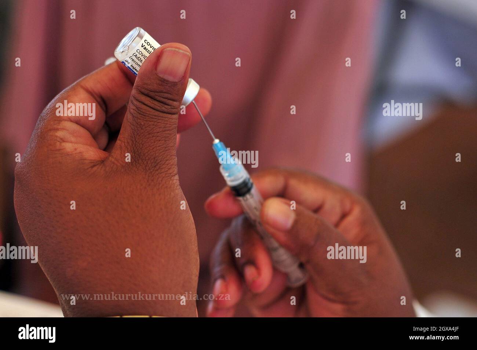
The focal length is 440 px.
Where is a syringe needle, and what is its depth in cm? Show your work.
Pixel: (203, 119)
Opposite edges: (192, 100), (214, 139)
Size in pixels = sqrt((214 - 192)^2 + (139 - 100)^2) = 45 px
Physical size: about 1.9 cm
Depth = focal length * physical size / size in pixels = 440 * 1.9 / 45 = 18.6 cm
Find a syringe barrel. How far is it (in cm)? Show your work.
Pixel: (269, 241)
Opposite edges: (222, 166), (299, 285)
Size in pixels = sqrt((299 - 222)^2 + (285 - 166)^2) = 142 px
Physical size: about 7.2 cm
Depth = focal length * physical size / size in pixels = 440 * 7.2 / 142 = 22.3 cm
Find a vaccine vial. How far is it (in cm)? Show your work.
Pixel: (141, 52)
Opposite edges: (123, 39), (196, 95)
Size in pixels = sqrt((196 - 123)^2 + (95 - 39)^2) = 92 px
Physical size: about 3.5 cm
Depth = focal length * physical size / size in pixels = 440 * 3.5 / 92 = 16.7 cm
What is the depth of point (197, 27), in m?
0.28
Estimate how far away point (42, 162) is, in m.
0.16
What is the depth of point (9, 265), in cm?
28.4
